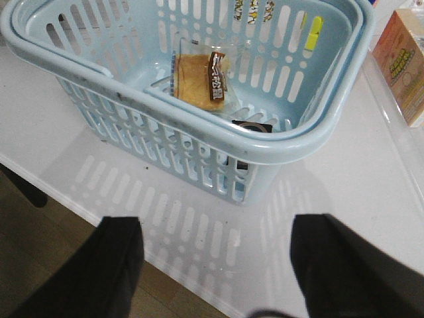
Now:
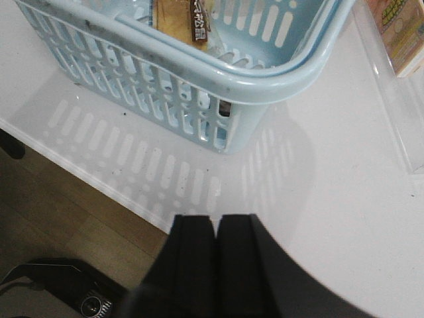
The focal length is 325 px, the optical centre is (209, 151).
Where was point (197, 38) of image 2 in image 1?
[215, 97]
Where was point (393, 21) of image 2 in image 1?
[401, 75]
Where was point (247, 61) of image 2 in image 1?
[262, 115]
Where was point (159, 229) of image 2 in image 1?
[179, 283]
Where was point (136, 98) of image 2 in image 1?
[158, 154]
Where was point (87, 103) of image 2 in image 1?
[112, 158]
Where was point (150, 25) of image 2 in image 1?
[172, 87]
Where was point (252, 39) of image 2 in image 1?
[265, 95]
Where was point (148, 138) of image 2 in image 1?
[168, 191]
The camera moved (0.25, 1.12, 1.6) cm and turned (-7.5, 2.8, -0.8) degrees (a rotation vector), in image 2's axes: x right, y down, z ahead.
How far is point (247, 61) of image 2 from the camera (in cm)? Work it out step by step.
In image 1: (262, 115)
Lens distortion: small
Without the rotation = (262, 115) rotated by (7.5, -2.8, 0.8) degrees = (248, 72)
Shift in y = 72 - 61 = 11 px
Pixels from centre = 72 - 151 = -79 px
Depth = (focal length * move down - pixels from centre * move ahead) / shift = (325 * 1.12 - (-79) * 1.6) / 11 = (364 - (-126.4)) / 11 = 490.4 / 11 = 44.6 cm
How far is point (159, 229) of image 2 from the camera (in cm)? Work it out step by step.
In image 1: (179, 283)
Lens distortion: small
Without the rotation = (179, 283) rotated by (7.5, -2.8, 0.8) degrees = (163, 236)
Shift in y = 236 - 229 = 7 px, too small to triangulate
Depth ~ 35.4 cm
